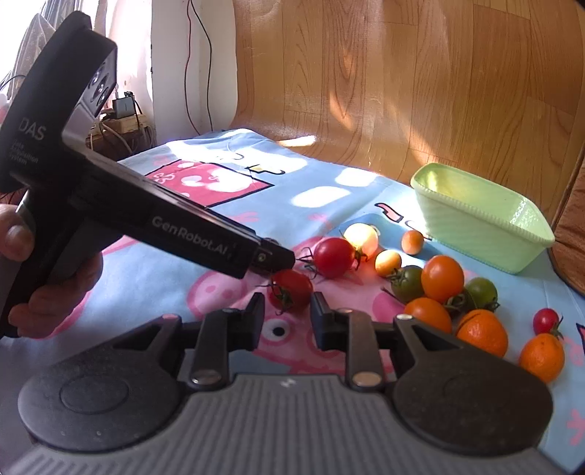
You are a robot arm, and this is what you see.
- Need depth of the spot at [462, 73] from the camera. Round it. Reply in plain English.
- Relative to the camera, the spot at [462, 73] sits at a depth of 11 in.
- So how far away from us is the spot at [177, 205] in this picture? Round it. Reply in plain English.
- From the lens, the spot at [177, 205] is about 4 in away.
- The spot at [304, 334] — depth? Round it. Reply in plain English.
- In camera coordinates, the spot at [304, 334] has a depth of 6 in.
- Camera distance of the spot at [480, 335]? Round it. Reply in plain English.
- Along the camera's viewing axis, the spot at [480, 335] is 5 in out.
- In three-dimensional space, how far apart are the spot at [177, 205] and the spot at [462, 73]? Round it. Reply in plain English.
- The vector from the spot at [177, 205] to the spot at [462, 73] has a length of 16 in.
